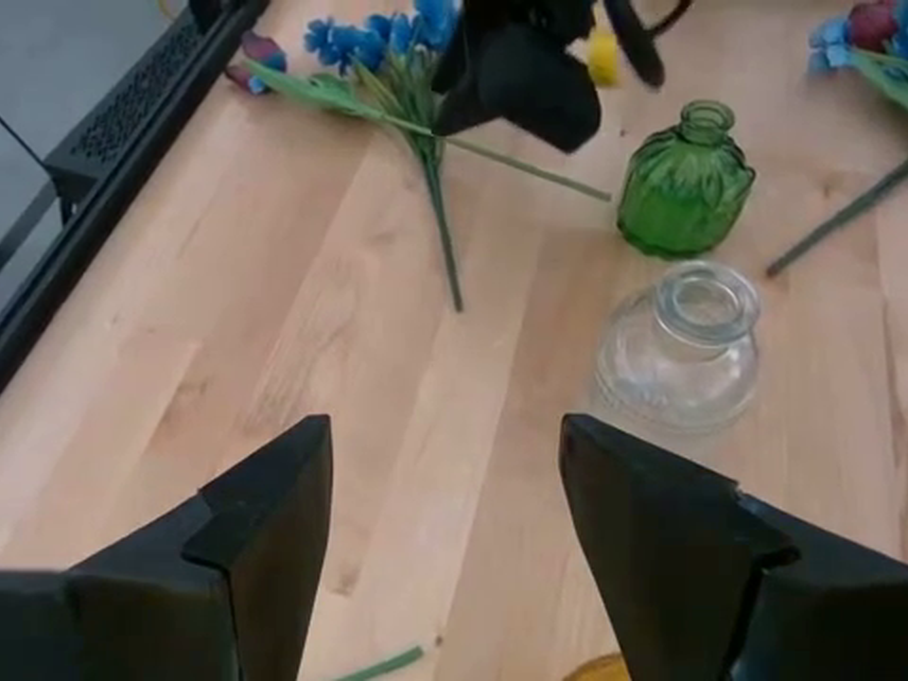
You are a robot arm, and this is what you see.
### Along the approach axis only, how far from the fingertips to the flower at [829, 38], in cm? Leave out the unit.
32.3

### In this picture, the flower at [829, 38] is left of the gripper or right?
right

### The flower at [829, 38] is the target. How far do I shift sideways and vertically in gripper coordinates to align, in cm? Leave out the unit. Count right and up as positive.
[26.1, 10.7]

